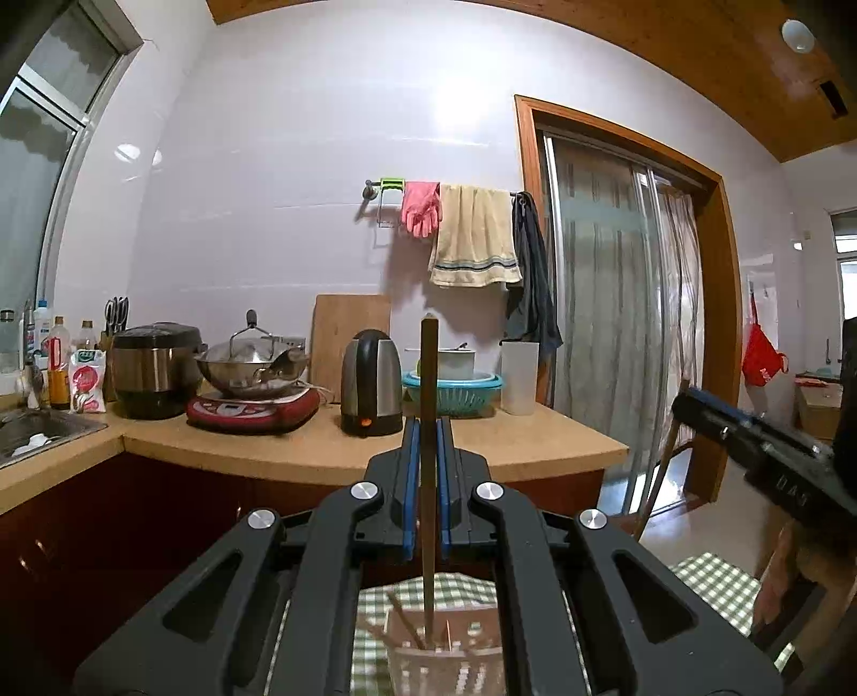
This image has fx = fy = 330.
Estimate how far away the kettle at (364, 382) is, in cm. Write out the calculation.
Physical size ≈ 13.6 cm
Endpoints: (341, 383), (400, 381)
Apparent size = √((400 − 341)² + (383 − 381)²) = 59 px
Distance = focal length × physical size / apparent size = 330 × 13.6 / 59 = 76.1 cm
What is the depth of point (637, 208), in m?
1.403
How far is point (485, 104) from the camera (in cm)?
111.8
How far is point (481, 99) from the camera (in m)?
1.117
